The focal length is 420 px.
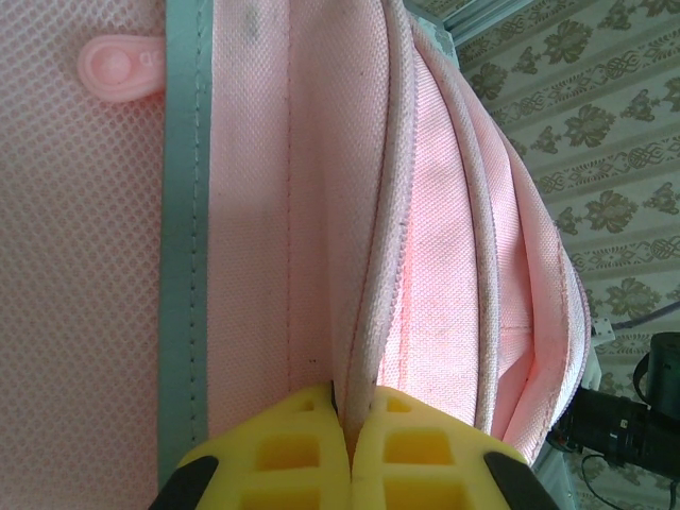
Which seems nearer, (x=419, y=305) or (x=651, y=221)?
(x=419, y=305)

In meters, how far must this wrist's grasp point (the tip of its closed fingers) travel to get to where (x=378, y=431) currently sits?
0.025

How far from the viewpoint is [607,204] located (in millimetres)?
639

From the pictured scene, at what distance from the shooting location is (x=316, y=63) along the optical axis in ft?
0.327

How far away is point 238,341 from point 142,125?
5.9cm

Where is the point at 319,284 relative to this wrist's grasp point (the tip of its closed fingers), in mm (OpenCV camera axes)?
(-8, -27, 10)

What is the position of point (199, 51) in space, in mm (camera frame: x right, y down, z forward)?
(-36, -52, 104)

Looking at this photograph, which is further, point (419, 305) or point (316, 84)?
point (419, 305)

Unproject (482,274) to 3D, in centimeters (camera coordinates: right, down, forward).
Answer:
(4.4, 0.6, 13.1)

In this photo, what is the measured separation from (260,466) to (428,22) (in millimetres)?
748

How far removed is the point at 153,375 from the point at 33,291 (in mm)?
33

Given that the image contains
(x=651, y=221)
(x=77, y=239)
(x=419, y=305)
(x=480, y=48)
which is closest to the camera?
(x=77, y=239)

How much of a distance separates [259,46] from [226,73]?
0.011 metres

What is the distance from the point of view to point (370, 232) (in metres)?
0.086

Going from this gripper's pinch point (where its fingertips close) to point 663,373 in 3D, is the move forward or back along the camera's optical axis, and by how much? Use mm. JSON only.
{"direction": "forward", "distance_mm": 254}

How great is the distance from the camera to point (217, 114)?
0.348ft

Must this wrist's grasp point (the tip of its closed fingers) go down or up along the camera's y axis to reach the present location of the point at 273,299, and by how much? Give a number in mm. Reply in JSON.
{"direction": "up", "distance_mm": 23}

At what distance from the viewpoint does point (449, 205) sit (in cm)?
12.7

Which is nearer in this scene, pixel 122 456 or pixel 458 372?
pixel 122 456

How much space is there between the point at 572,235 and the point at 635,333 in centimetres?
17.6

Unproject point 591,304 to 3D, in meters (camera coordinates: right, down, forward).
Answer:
(0.404, 0.079, 0.669)

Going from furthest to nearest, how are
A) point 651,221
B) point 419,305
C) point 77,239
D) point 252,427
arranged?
point 651,221, point 419,305, point 77,239, point 252,427

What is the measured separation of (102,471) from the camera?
9.7 cm

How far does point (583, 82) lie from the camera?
0.644 m

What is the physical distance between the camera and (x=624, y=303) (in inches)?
25.09

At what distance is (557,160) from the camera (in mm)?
683
